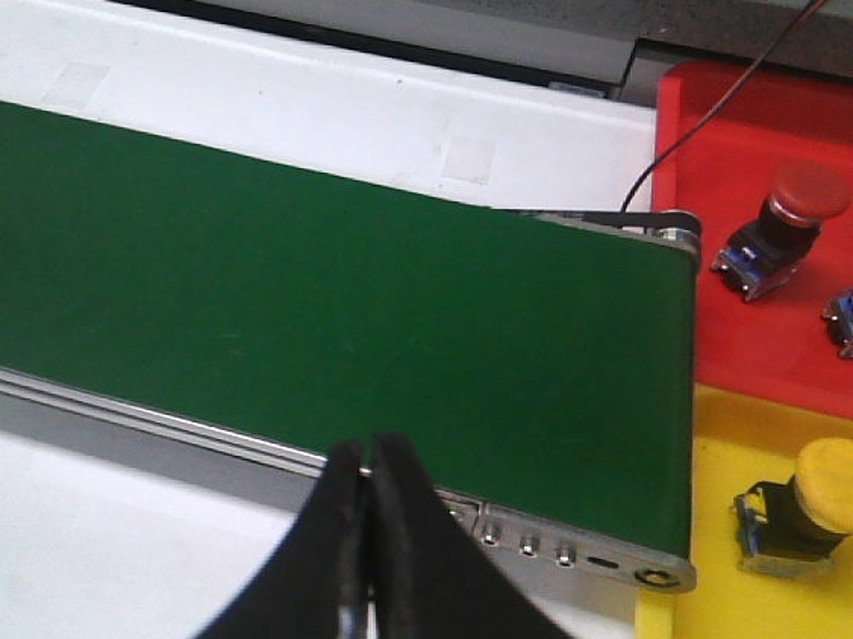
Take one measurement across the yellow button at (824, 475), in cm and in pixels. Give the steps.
Real size: about 3.3 cm
Edge pixels: (824, 439), (824, 527)
Size in the image = 527 - 439 = 88 px
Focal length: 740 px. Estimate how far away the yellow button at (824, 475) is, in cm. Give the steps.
Depth = focal length * real size / size in the image = 740 * 3.3 / 88 = 27.8 cm
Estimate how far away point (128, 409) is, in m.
0.298
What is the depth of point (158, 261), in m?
0.341
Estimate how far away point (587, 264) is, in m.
0.345
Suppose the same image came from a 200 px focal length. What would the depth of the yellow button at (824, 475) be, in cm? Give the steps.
Depth = focal length * real size / size in the image = 200 * 3.3 / 88 = 7.5 cm
